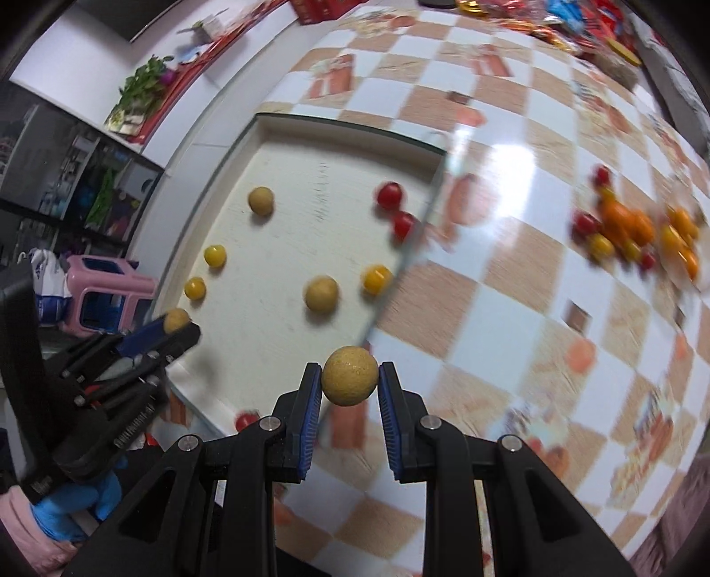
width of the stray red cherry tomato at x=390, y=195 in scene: 0.8in.
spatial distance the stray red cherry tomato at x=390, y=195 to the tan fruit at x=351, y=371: 5.8in.
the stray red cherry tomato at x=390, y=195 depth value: 7.9in.
